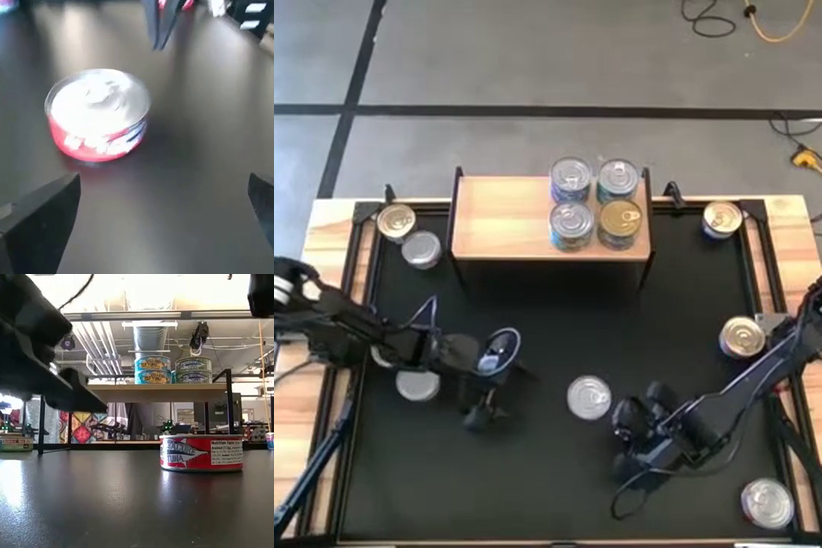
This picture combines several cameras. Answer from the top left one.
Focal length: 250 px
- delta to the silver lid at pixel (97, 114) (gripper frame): 4.5 cm to the left, then 1.0 cm up, then 8.4 cm forward
